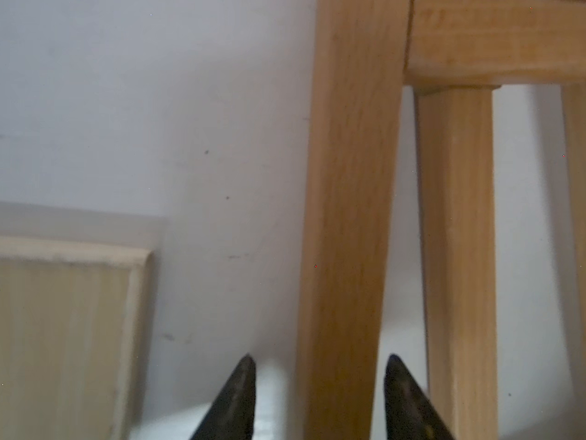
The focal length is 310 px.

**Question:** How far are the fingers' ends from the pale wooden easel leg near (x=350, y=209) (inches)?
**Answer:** 2.1

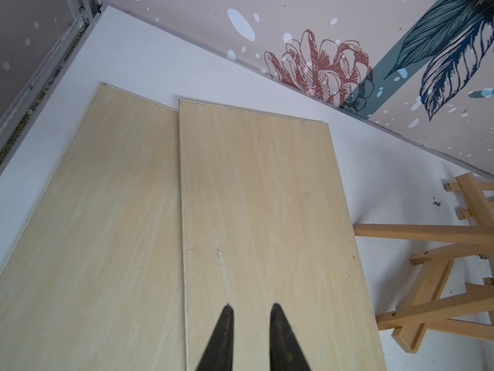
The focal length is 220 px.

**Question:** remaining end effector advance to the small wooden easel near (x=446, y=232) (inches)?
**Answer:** 6.6

